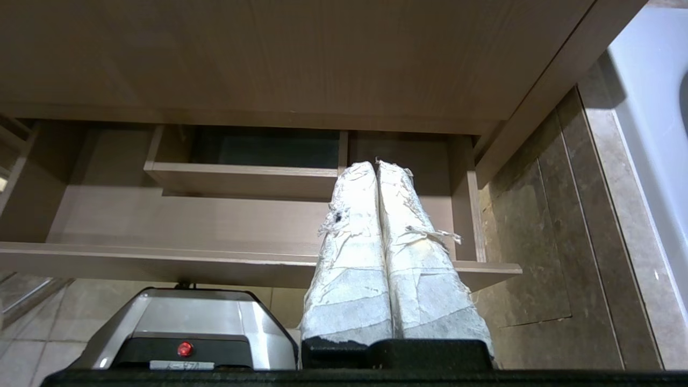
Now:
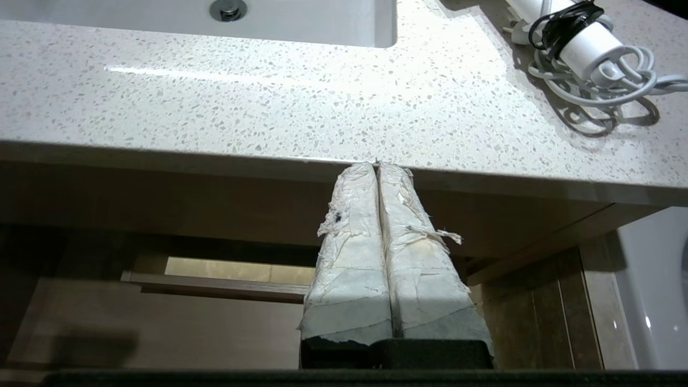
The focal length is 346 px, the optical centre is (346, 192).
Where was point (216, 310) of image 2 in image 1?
[235, 208]
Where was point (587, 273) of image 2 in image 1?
[588, 110]
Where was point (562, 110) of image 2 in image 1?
out of view
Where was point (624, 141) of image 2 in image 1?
out of view
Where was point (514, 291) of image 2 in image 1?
[520, 171]
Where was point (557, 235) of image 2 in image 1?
[556, 60]
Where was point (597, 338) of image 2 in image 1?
[600, 162]
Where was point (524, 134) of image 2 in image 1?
out of view
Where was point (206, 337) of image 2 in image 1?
[226, 231]
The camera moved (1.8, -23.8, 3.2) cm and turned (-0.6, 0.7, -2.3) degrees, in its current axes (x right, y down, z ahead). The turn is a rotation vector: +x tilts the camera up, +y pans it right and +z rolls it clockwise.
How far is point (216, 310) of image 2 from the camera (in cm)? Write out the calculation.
Same point in image 1: (235, 208)
Lens distortion: small
With the camera's turn undone = (235, 208) rotated by (0.6, -0.7, 2.3) degrees = (230, 200)
Parallax in y = 200 - 310 = -110 px
Pixels from centre = 200 - 192 = 8 px
Depth = (focal length × move down - pixels from centre × move ahead) / parallax = (346 × (-23.8) - 8 × 3.2) / (-110) = (-8234.8 - 25.6) / (-110) = -8260.4 / (-110) = 75.1 cm
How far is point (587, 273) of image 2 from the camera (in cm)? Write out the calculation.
Same point in image 1: (588, 110)
Lens distortion: small
With the camera's turn undone = (588, 110) rotated by (0.6, -0.7, 2.3) degrees = (585, 117)
Parallax in y = 117 - 273 = -156 px
Pixels from centre = 117 - 192 = -75 px
Depth = (focal length × move down - pixels from centre × move ahead) / parallax = (346 × (-23.8) - (-75) × 3.2) / (-156) = (-8234.8 - (-240)) / (-156) = -7994.8 / (-156) = 51.2 cm
